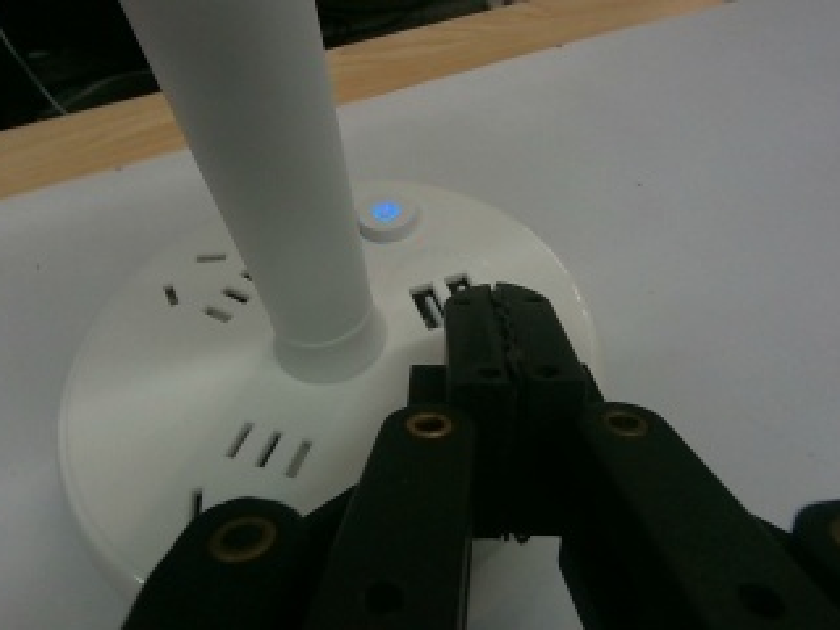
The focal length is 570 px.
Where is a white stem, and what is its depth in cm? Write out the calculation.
Position in the image: (261, 158)
Endpoints: (205, 183), (338, 120)
Apparent span = sqrt((338 - 205)^2 + (183 - 120)^2) = 147 px
Real span ≈ 2.2 cm
Depth = focal length * real span / apparent span = 570 * 2.2 / 147 = 8.5 cm
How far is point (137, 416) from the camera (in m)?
0.12
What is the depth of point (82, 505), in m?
0.10
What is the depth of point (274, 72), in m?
0.07
